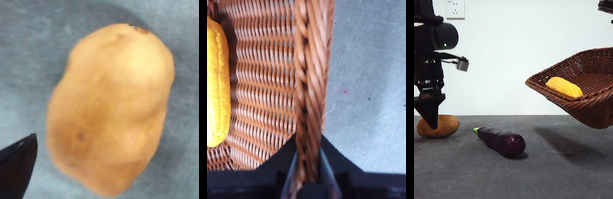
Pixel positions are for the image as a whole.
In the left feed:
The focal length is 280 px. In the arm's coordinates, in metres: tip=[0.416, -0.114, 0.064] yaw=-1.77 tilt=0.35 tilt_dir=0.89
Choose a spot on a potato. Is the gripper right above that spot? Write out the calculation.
Potato: pixel (112, 107)
Going straight down, the gripper lands at: (133, 139)
Error right in the picture ~ -0.009 m
Error up in the picture ~ 0.015 m
Picture right, in the arm's axes = (cos(yaw), sin(yaw)) = (cos(-1.77), sin(-1.77)) = (-0.198, -0.980)
Picture up, in the arm's axes = (-sin(yaw), cos(yaw)) = (0.980, -0.198)
Move = error right * picture right + error up * picture up = -0.009 * (-0.198, -0.980) + 0.015 * (0.980, -0.198) = (0.016, 0.006) m
New position = tip + move = (0.416, -0.114) + (0.016, 0.006) = (0.432, -0.108) m
Length of the move = sqrt(0.016**2 + 0.006**2) = 0.017 m
Lined up (within 0.02 m)? 0.017 < 0.02, so yes
